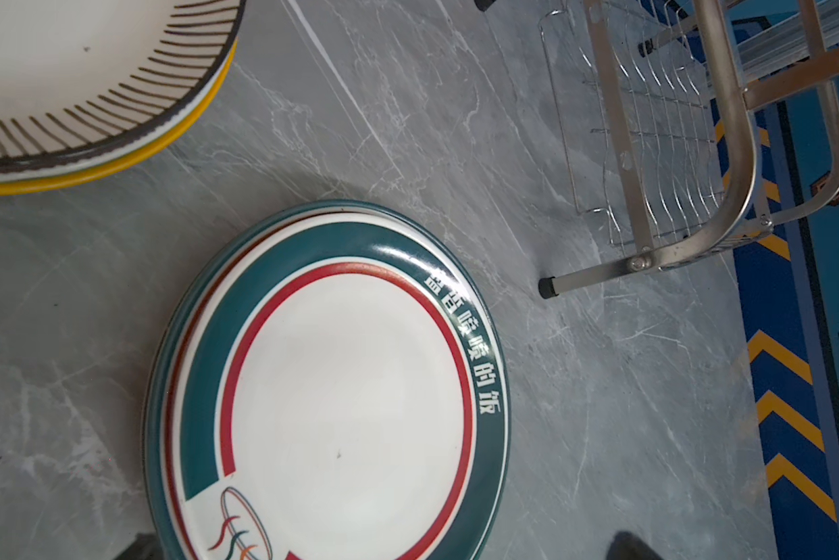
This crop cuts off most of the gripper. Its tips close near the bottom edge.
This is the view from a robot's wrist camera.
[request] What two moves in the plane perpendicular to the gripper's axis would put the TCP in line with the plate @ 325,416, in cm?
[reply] 3.0 left and 5.2 down
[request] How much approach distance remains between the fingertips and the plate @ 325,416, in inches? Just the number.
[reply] 4.1
